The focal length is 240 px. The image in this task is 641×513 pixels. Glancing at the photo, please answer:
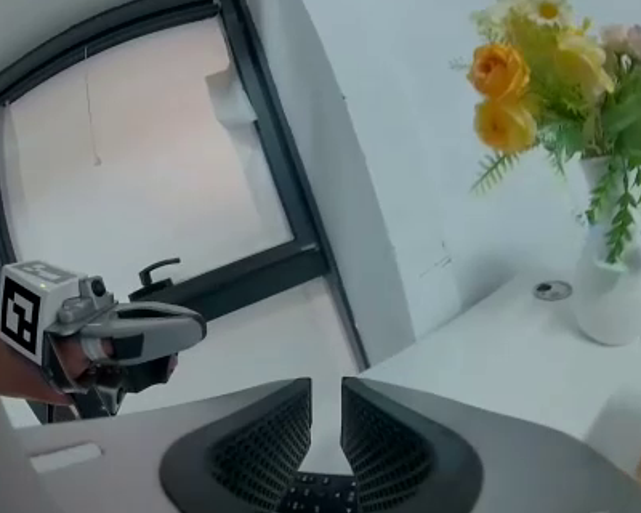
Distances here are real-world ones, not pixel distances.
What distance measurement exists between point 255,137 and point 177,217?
0.282 metres

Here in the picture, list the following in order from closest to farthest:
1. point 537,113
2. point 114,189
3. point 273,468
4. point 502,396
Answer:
point 273,468 < point 537,113 < point 502,396 < point 114,189

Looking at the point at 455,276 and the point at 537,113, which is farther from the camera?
the point at 455,276

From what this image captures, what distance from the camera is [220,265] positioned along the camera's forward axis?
1.902 feet

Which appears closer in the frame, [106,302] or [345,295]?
[106,302]

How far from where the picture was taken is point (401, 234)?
1.040 ft

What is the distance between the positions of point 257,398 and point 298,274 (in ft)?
1.629

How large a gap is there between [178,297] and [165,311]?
0.339 m

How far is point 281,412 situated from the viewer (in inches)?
3.29

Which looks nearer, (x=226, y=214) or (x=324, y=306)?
(x=226, y=214)

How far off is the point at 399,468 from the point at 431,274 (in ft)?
1.021

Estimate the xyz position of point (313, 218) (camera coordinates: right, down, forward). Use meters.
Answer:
(-0.017, -0.087, 0.555)

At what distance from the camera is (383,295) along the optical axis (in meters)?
0.389

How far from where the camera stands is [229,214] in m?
0.583

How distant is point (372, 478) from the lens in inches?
2.97

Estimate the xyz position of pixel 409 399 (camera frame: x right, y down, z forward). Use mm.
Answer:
(34, 56, 82)

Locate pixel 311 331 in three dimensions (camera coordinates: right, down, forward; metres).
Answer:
(-0.025, 0.206, 0.651)

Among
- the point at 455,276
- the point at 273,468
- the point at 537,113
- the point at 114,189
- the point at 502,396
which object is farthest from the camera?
the point at 114,189

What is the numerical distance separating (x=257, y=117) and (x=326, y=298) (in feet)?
1.626

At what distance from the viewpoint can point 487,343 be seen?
0.865 feet

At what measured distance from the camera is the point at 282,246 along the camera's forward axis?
0.583 m

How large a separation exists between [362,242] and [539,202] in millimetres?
476

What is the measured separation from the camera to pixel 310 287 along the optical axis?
2.121 feet
